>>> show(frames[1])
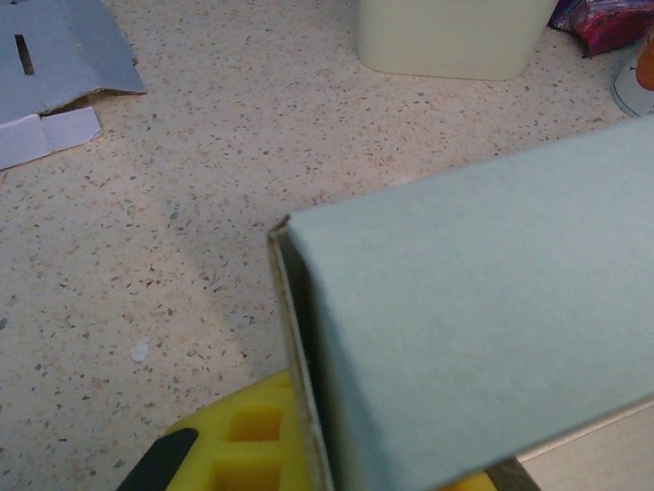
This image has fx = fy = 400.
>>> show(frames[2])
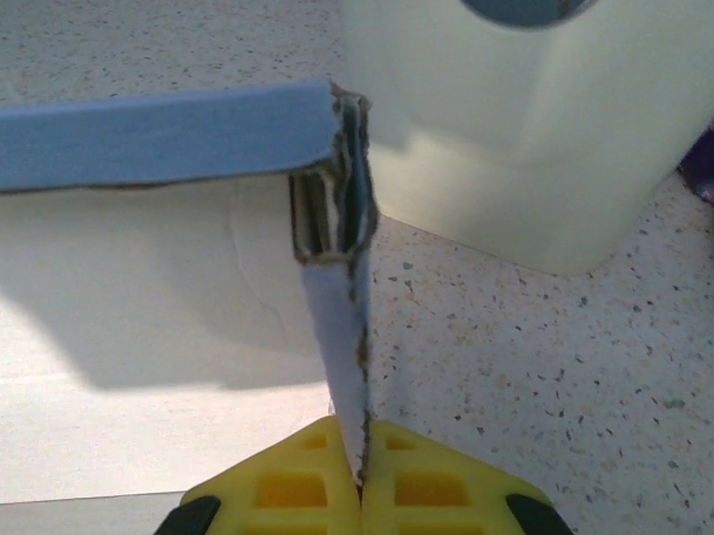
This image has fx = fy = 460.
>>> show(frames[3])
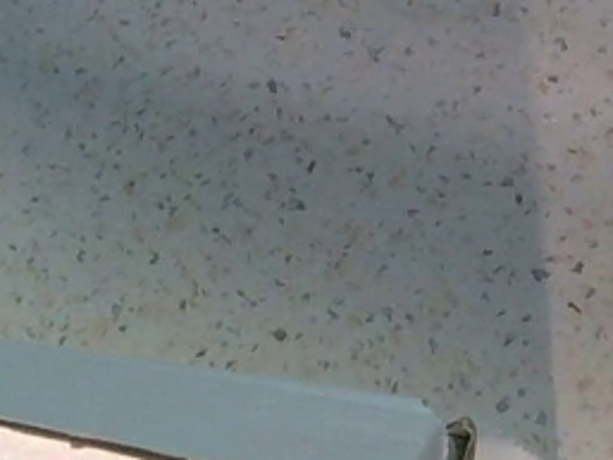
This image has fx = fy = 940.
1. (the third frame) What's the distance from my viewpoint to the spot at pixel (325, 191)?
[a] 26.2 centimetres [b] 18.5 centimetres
a
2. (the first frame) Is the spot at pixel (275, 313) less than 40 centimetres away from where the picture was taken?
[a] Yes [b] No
a
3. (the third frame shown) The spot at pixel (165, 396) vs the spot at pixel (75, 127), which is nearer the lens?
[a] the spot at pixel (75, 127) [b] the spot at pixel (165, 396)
b
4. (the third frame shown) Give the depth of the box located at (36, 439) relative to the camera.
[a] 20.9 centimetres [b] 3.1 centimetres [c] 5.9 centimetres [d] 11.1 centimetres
d
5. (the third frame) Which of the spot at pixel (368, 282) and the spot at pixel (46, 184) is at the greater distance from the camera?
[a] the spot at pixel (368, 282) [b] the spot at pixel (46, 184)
b
